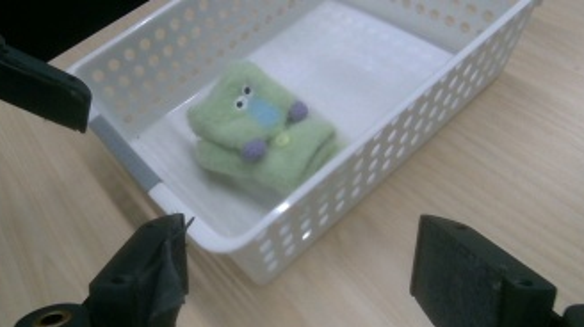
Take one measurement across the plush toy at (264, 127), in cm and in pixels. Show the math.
Real size ≈ 7.5 cm
Opposite edges: (227, 175), (291, 94)
Size in pixels = √((291 − 227)² + (175 − 94)²) = 103 px
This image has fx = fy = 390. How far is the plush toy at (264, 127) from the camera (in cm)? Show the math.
Depth = focal length × real size ÷ size in pixels = 390 × 7.5 ÷ 103 = 28.4 cm
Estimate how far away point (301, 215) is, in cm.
22.1
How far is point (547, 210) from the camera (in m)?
0.24
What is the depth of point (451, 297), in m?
0.09
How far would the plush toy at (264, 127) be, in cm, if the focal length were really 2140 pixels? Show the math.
Depth = focal length × real size ÷ size in pixels = 2140 × 7.5 ÷ 103 = 155.8 cm
